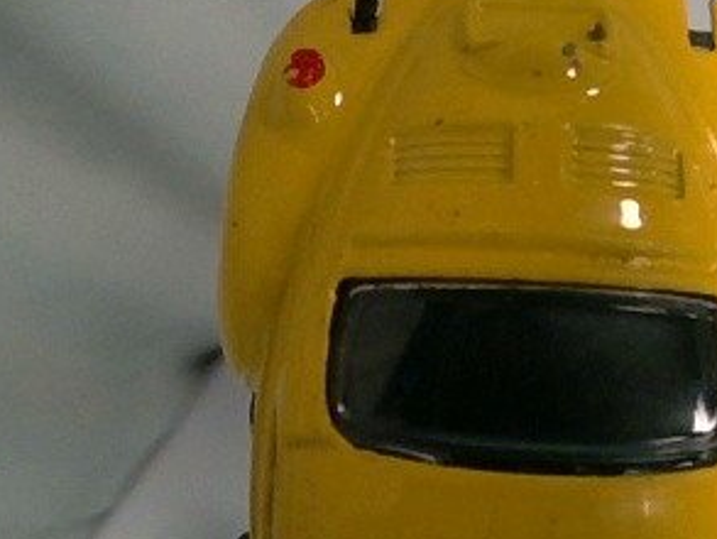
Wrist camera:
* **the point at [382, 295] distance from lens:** 6.8cm.
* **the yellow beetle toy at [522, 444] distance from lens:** 6.4cm.
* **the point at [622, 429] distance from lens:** 6.4cm.
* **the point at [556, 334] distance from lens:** 6.6cm.
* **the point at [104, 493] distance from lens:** 37.9cm.
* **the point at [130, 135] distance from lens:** 26.2cm.
